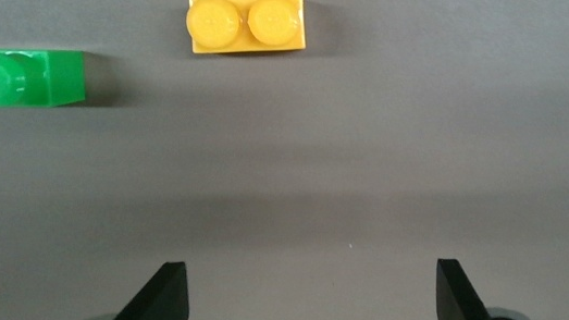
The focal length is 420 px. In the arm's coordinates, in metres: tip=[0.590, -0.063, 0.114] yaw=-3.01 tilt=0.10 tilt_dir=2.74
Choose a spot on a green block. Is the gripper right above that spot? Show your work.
Green block: pixel (35, 77)
Going straight down, the gripper lands at: (309, 177)
Gap right in the image ≈ -0.141 m
Gap up in the image ≈ 0.074 m
Image right, in the arm's axes = (cos(yaw), sin(yaw)) = (cos(-3.01), sin(-3.01)) = (-0.991, -0.131)
Image up, in the arm's axes = (-sin(yaw), cos(yaw)) = (0.131, -0.991)
Move = gap right × image right + gap up × image up = -0.141 × (-0.991, -0.131) + 0.074 × (0.131, -0.991) = (0.149, -0.055) m
New position = tip + move = (0.590, -0.063) + (0.149, -0.055) = (0.739, -0.118) m
Distance to move = √(0.149² + (-0.055)²) = 0.159 m
Lined up (within 0.02 m)? 0.159 ≥ 0.02, so no
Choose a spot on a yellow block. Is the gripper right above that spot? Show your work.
Yellow block: pixel (247, 23)
Going straight down, the gripper lands at: (309, 177)
Gap right in the image ≈ -0.031 m
Gap up in the image ≈ 0.100 m
Image right, in the arm's axes = (cos(yaw), sin(yaw)) = (cos(-3.01), sin(-3.01)) = (-0.991, -0.131)
Image up, in the arm's axes = (-sin(yaw), cos(yaw)) = (0.131, -0.991)
Move = gap right × image right + gap up × image up = -0.031 × (-0.991, -0.131) + 0.100 × (0.131, -0.991) = (0.044, -0.095) m
New position = tip + move = (0.590, -0.063) + (0.044, -0.095) = (0.634, -0.158) m
Distance to move = √(0.044² + (-0.095)²) = 0.105 m
Lined up (within 0.02 m)? 0.105 ≥ 0.02, so no
